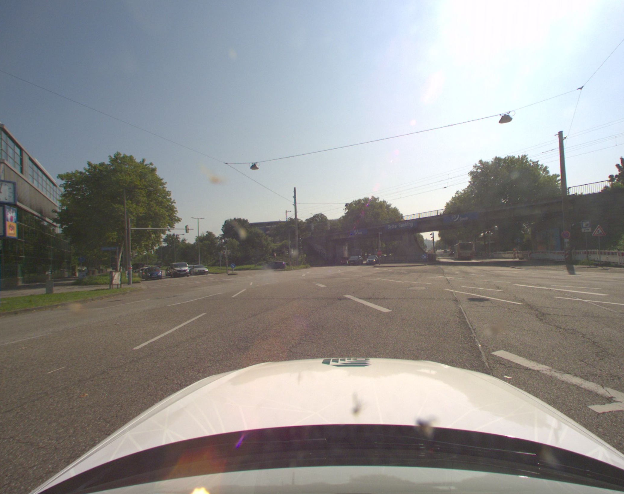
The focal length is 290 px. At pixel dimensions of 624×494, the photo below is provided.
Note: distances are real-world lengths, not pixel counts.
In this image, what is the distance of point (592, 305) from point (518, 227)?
199ft

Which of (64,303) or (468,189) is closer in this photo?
(64,303)

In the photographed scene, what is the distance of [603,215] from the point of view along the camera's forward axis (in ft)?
79.3

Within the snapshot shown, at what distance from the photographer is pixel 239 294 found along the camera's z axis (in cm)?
1219

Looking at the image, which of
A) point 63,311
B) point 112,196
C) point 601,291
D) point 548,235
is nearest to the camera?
point 601,291

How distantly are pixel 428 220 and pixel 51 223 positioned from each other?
1801 inches

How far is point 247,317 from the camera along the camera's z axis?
7.25m

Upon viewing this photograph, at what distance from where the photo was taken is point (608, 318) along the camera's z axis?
5.10 meters

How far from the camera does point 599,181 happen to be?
24389 millimetres

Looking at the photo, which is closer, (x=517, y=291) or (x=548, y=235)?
(x=517, y=291)

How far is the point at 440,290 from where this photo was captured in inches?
378

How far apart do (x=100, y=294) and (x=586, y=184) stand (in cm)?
3988

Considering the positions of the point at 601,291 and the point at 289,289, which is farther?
the point at 289,289

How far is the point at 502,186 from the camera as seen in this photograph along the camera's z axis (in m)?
59.7

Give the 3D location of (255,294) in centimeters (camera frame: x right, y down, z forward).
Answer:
(-213, 183, 1168)

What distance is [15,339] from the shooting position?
285 inches

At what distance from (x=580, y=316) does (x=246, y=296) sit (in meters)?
9.81

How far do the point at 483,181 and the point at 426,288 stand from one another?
69821mm

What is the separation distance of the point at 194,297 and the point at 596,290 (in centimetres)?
1458

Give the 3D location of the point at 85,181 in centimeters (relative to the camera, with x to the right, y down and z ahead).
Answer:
(-2516, -728, 3564)

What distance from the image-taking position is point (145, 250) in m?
66.7

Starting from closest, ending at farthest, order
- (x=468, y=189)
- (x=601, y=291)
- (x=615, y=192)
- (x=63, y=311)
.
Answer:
(x=601, y=291) < (x=63, y=311) < (x=615, y=192) < (x=468, y=189)

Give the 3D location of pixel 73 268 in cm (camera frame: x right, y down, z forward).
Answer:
(-5690, 511, 7670)
